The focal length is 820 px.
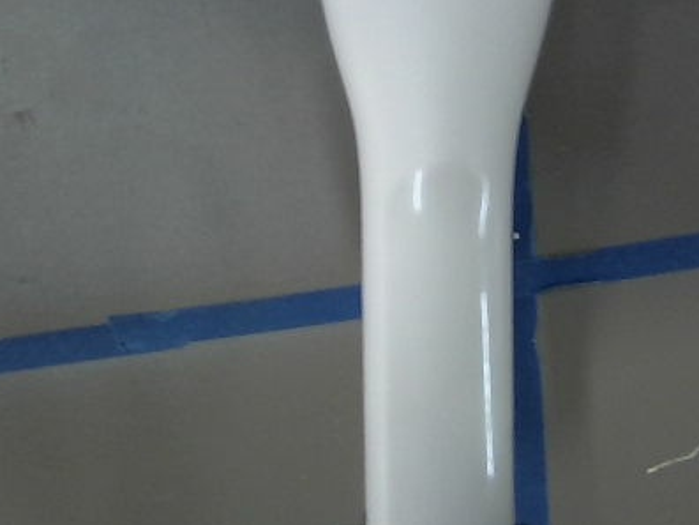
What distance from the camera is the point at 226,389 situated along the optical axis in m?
0.21

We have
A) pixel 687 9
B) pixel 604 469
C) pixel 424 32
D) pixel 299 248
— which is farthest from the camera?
pixel 604 469

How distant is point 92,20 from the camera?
0.17 m

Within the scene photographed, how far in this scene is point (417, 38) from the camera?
124 mm

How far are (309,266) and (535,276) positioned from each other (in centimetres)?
5.5

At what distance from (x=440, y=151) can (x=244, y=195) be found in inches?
2.89

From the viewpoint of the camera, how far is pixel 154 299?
20.0 cm

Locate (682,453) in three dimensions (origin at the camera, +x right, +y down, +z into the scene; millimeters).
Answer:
(90, 52, 219)

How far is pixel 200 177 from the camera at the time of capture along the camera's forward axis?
7.37 inches

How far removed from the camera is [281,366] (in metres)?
0.21

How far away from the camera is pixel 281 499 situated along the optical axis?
226 mm

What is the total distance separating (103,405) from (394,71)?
0.426ft

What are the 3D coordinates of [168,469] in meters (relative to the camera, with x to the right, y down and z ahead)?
(-0.049, 0.056, 0.222)

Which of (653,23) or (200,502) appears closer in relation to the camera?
(653,23)

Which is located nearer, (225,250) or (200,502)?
(225,250)

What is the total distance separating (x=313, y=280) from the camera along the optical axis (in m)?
0.20

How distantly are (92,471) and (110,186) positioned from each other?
3.23 inches

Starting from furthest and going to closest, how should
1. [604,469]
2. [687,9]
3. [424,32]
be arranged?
[604,469]
[687,9]
[424,32]

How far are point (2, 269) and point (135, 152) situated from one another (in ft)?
0.15

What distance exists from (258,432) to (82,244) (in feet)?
0.22

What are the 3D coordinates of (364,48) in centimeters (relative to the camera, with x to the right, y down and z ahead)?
(0.2, -3.3, 12.9)

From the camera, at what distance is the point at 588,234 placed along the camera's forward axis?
19.3 centimetres
